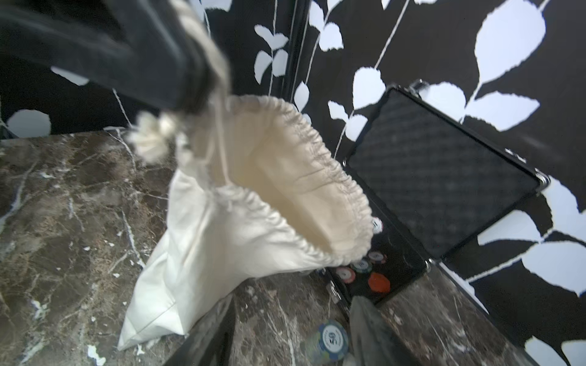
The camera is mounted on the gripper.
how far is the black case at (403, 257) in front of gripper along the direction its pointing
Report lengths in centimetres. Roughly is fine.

26 centimetres

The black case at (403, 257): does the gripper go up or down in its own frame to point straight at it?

down

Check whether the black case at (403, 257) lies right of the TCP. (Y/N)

Y

